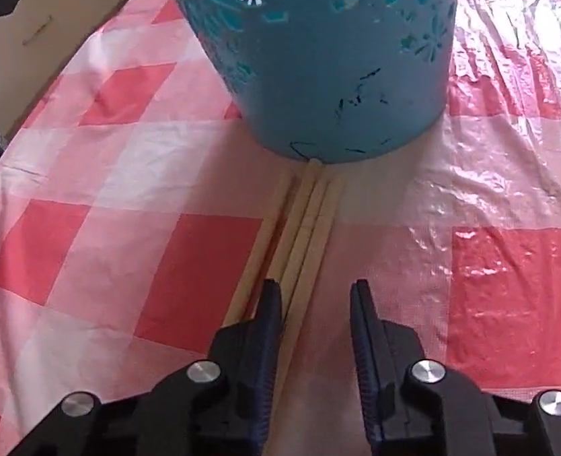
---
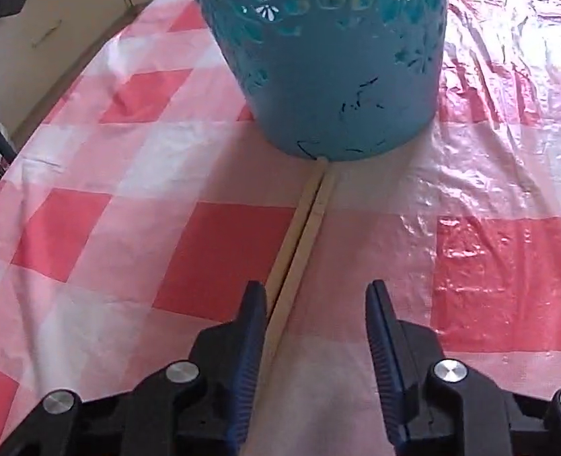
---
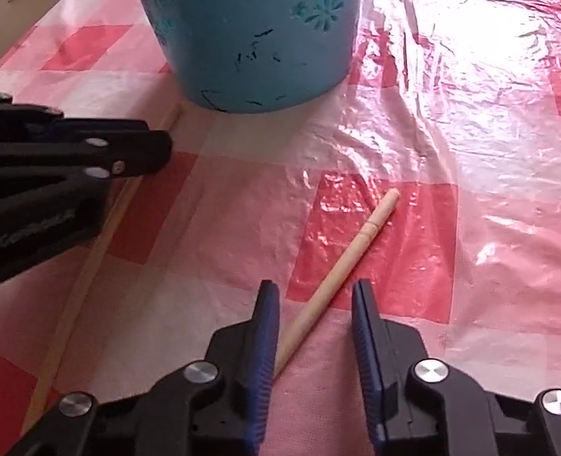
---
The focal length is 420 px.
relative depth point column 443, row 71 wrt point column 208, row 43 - 1.3 inches
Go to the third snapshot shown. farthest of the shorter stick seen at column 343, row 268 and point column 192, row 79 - point column 192, row 79
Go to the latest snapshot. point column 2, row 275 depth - 3.0 inches
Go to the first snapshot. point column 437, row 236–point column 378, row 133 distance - 1.8 inches
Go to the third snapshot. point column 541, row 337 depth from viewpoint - 4.4 inches
